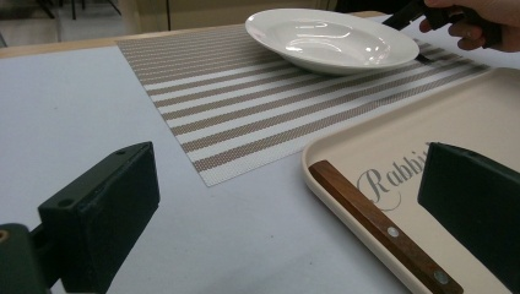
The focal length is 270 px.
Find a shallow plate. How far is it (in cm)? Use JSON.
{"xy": [335, 43], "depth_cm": 38.8}
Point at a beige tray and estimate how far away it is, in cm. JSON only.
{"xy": [466, 116], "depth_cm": 26.6}
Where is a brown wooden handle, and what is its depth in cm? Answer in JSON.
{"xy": [409, 254], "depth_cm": 13.3}
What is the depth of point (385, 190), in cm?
18.0
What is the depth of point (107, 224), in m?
0.064
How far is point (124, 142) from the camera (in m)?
0.201
